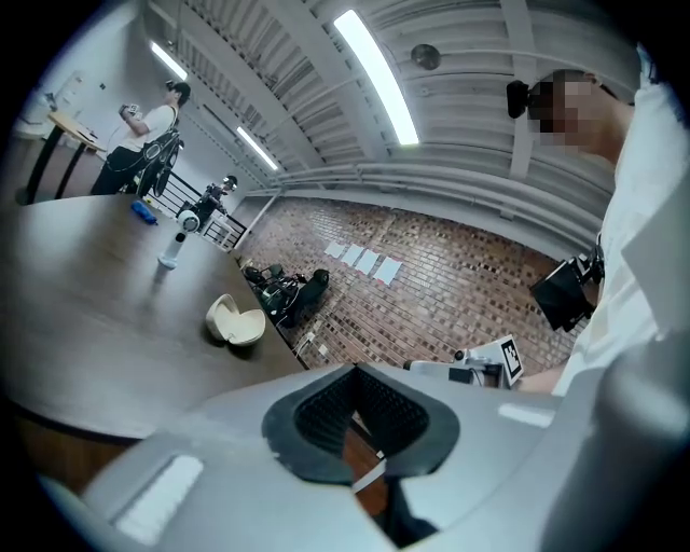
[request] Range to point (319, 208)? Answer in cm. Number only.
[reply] 286.9
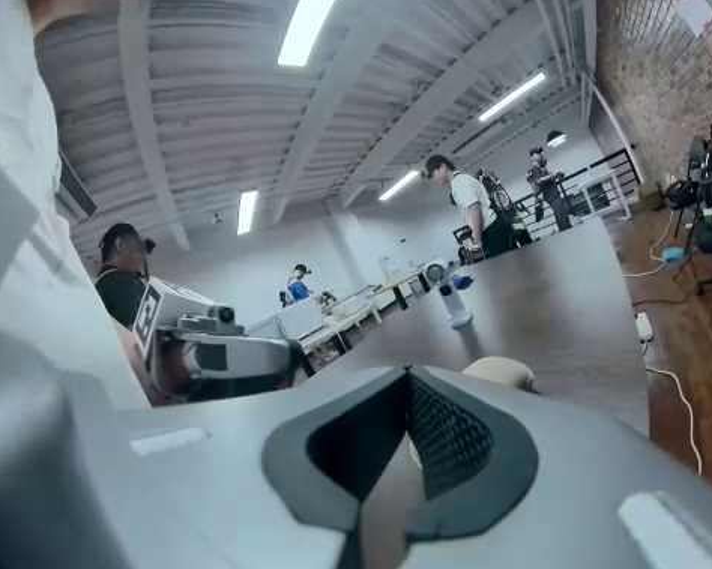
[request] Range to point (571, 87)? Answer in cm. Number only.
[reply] 209.6
